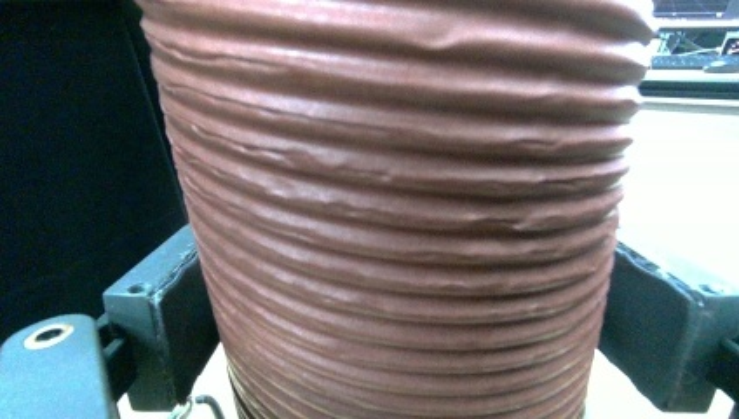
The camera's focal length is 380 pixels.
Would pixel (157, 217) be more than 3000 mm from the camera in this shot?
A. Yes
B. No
B. No
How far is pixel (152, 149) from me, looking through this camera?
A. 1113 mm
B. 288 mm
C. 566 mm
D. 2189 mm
A. 1113 mm
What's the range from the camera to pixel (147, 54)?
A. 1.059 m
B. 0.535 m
A. 1.059 m
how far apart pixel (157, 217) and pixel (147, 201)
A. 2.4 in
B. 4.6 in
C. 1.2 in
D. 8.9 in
A. 2.4 in
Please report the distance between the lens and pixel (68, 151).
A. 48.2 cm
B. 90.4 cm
B. 90.4 cm
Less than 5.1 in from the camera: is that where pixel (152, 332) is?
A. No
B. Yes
B. Yes
